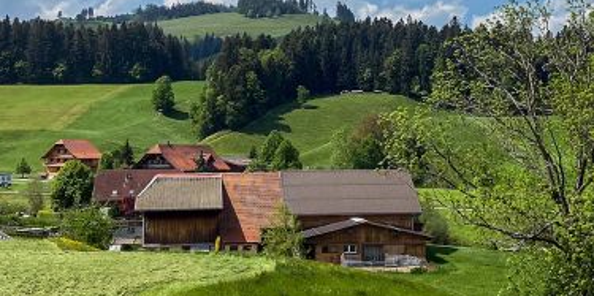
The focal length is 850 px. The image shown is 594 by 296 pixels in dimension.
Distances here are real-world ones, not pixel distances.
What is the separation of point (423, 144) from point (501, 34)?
6.04m

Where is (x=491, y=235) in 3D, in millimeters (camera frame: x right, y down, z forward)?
(7917, 3560, 33928)

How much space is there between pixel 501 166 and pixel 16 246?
4104cm

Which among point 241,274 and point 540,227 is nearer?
point 540,227

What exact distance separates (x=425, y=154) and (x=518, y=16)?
7.22 m

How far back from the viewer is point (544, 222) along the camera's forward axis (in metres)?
31.4

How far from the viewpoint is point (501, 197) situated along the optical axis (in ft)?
107

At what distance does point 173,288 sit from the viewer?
138 ft

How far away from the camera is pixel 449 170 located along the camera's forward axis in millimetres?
34360

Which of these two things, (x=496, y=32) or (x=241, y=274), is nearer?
(x=496, y=32)

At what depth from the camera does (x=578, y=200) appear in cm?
3124

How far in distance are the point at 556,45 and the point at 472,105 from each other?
436 centimetres

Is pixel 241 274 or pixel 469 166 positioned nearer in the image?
pixel 469 166

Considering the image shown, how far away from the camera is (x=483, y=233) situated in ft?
112

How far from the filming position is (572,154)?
33472 millimetres

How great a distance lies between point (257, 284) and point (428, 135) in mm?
13658

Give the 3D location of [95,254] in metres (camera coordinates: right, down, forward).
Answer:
(-12.01, 6.43, 54.44)

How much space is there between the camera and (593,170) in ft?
102

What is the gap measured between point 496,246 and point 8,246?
4068 cm

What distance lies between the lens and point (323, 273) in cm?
4672

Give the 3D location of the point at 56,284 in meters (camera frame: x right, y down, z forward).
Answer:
(-11.70, 6.71, 44.61)
